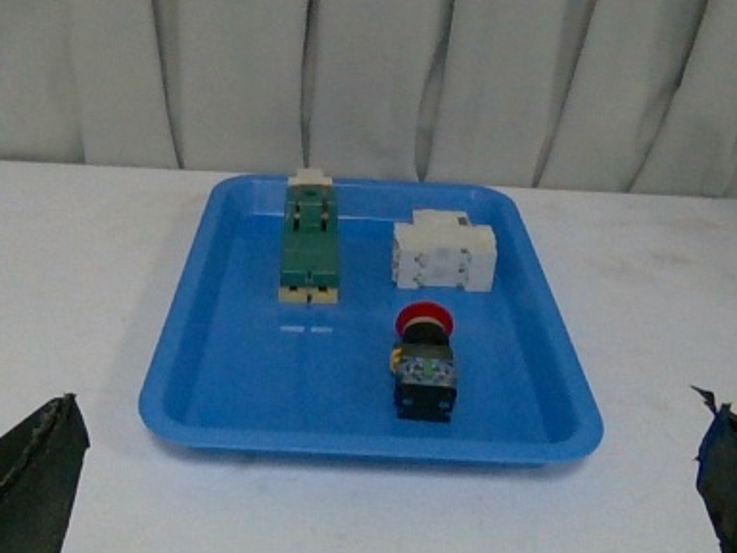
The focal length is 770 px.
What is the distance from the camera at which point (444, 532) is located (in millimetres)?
410

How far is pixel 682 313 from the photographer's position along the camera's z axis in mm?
600

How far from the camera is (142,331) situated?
0.526m

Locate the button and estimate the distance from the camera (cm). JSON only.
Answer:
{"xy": [425, 360], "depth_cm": 46.8}

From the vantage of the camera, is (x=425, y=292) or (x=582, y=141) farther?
(x=582, y=141)

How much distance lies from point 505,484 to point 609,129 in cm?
39.2

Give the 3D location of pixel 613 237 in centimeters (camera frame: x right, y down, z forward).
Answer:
(21.5, -3.5, 69.3)

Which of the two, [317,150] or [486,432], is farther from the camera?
[317,150]

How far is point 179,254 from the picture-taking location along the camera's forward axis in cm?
60.9

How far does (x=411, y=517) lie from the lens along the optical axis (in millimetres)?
416

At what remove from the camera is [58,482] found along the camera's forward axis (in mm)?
91

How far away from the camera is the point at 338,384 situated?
19.34 inches

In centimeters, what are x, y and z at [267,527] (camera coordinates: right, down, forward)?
(-5.3, 13.1, 40.2)

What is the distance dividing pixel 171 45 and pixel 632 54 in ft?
1.306

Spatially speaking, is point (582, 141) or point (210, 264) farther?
point (582, 141)

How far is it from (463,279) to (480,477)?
0.178m

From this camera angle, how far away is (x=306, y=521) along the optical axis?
1.336ft

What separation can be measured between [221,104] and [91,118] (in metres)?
0.125
